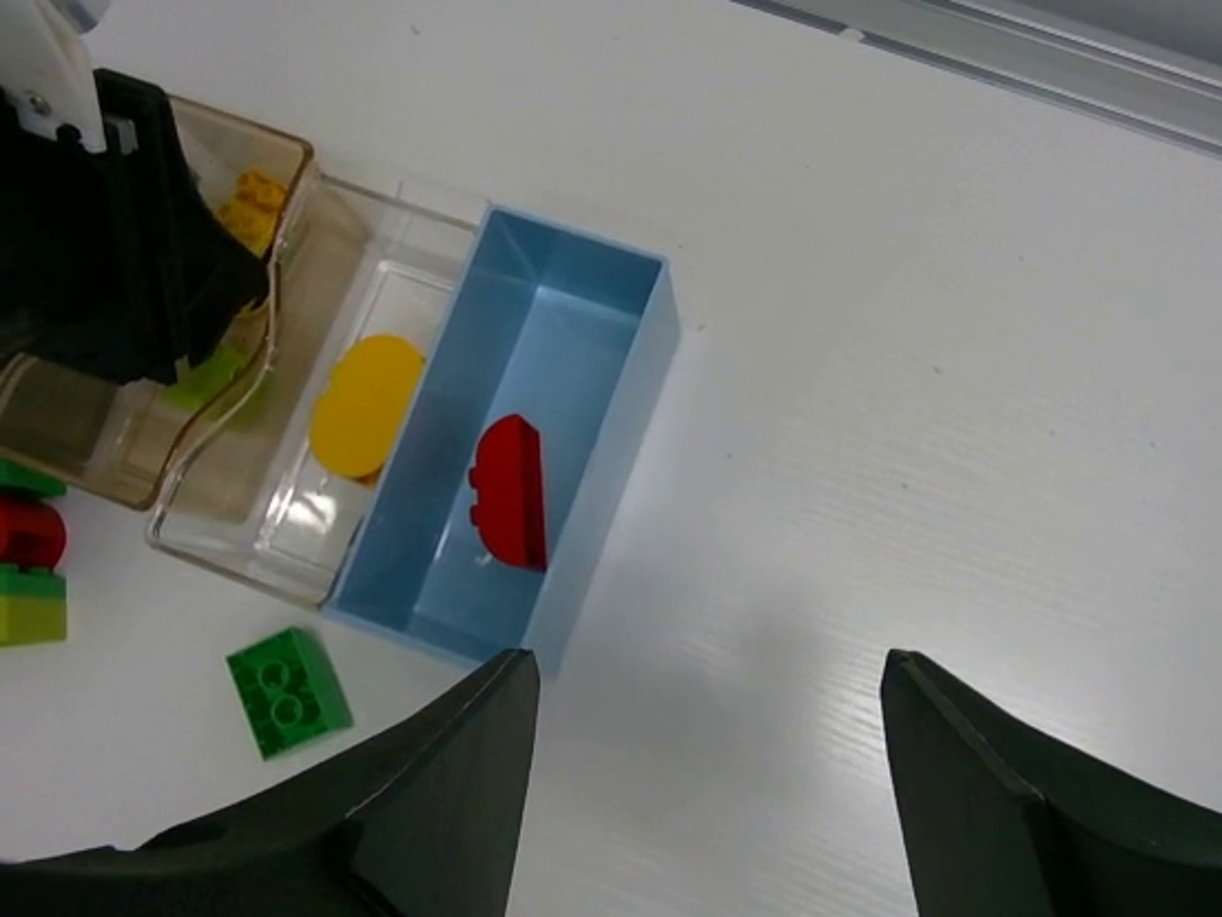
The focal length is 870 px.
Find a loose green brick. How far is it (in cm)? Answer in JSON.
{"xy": [291, 689], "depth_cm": 36.3}
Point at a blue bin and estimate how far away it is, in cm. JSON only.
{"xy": [556, 357], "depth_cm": 39.4}
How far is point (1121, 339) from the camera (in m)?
0.39
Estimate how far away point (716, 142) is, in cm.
40.9
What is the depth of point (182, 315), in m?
0.30
